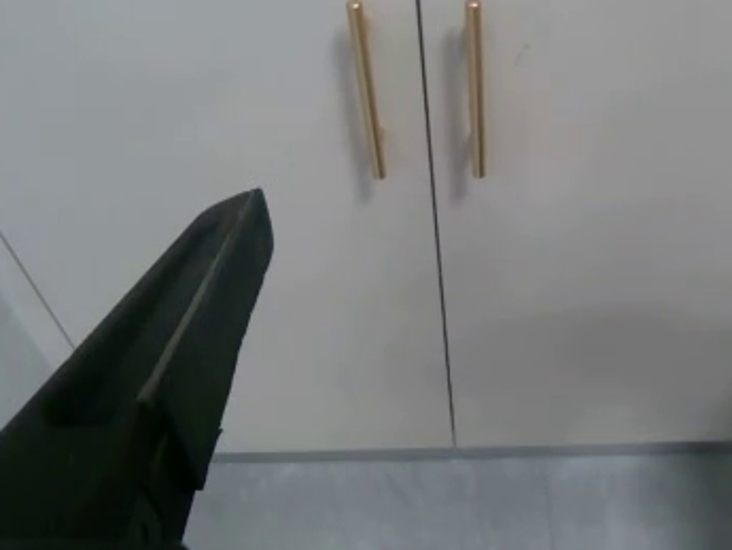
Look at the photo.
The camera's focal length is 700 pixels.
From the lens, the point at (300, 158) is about 594mm away.
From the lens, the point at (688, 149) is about 550mm away.
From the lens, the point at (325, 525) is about 998mm away.
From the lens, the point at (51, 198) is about 646mm away.
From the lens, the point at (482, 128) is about 529mm away.
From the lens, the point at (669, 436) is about 861mm away.
